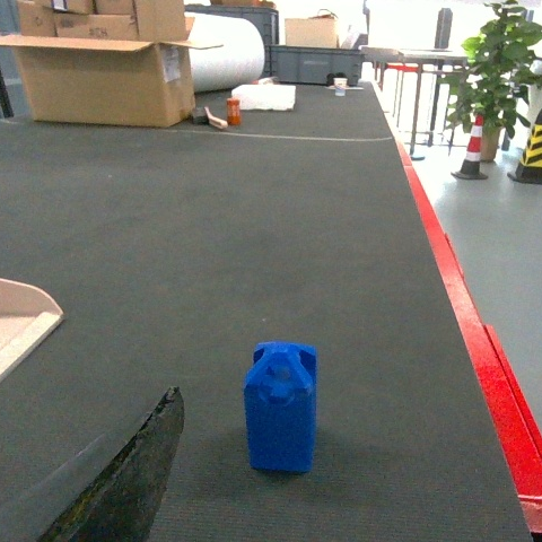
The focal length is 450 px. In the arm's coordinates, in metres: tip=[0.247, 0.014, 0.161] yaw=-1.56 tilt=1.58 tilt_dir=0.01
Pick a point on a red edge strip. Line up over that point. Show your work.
Red edge strip: pixel (491, 374)
Where the gripper would land: below the picture
Offset right in the picture ≈ 0.149 m
Offset up in the picture ≈ 0.266 m
Picture right, in the arm's axes = (cos(yaw), sin(yaw)) = (cos(-1.56), sin(-1.56)) = (0.011, -1.000)
Picture up, in the arm's axes = (-sin(yaw), cos(yaw)) = (1.000, 0.011)
Move = offset right × picture right + offset up × picture up = 0.149 × (0.011, -1.000) + 0.266 × (1.000, 0.011) = (0.268, -0.146) m
Target = tip + move = (0.247, 0.014) + (0.268, -0.146) = (0.515, -0.132) m
Length of the move = √(0.268² + (-0.146)²) = 0.305 m
Lined up before moving (within 0.02 m)? 0.305 ≥ 0.02, so no
